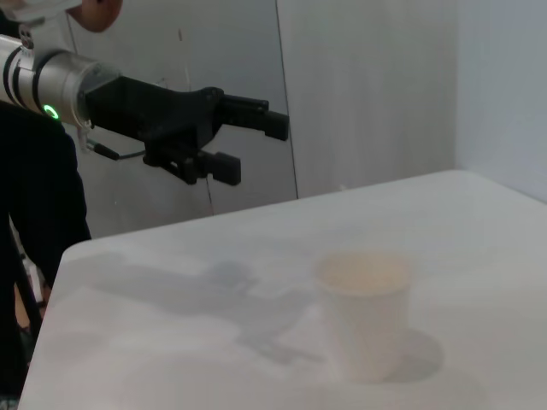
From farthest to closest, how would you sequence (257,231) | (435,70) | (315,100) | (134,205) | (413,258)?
1. (134,205)
2. (315,100)
3. (435,70)
4. (257,231)
5. (413,258)

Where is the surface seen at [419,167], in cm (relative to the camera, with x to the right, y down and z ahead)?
(32.8, -9.0, 121.7)

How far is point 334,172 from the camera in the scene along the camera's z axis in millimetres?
1679

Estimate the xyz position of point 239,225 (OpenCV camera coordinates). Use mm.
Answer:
(-53, 25, 687)

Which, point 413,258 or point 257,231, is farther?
point 257,231

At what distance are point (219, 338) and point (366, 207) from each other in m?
0.326

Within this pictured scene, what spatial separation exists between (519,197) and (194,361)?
47.9cm

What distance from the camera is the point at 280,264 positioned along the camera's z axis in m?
0.574

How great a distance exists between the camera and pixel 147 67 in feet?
5.911

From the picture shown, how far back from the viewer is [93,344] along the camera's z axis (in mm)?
466

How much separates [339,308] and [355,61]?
3.767 feet

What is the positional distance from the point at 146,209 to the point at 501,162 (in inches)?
59.45

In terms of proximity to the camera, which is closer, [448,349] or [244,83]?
[448,349]

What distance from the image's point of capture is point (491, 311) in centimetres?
45.9

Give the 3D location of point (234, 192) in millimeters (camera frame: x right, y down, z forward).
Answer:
(-172, -53, 1981)

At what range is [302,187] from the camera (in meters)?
2.004

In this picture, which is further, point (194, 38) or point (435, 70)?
point (194, 38)

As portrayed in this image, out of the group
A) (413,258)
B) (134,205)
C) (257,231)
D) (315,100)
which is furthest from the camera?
(134,205)

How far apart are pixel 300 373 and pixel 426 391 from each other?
3.71 inches

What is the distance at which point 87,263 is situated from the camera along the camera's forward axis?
62.3 cm

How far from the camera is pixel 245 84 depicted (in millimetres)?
1876

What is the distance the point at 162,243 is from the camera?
2.153 ft

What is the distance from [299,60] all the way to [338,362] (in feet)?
4.885
